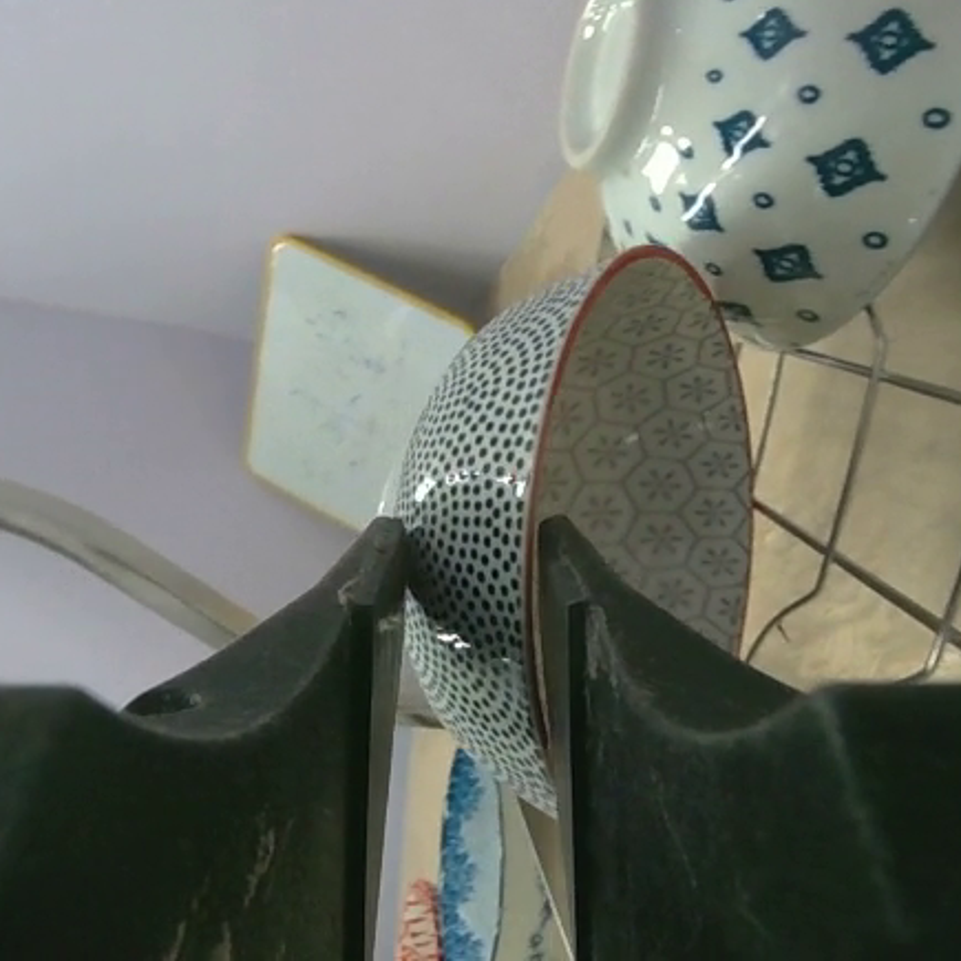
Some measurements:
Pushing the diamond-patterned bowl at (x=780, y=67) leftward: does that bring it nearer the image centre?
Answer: yes
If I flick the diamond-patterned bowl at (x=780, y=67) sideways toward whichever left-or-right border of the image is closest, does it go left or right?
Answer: right
